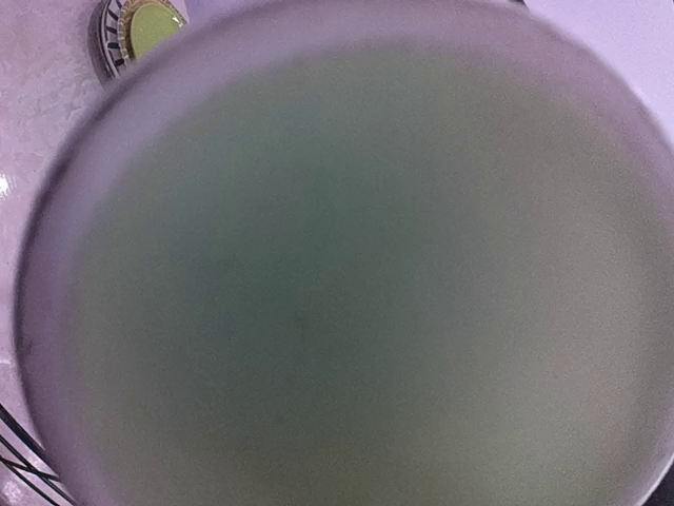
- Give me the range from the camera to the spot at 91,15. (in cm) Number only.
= 31.2
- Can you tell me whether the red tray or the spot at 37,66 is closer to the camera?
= not found
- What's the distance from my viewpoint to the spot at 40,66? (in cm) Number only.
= 25.2
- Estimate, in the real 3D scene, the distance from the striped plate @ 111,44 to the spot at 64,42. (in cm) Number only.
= 5.5
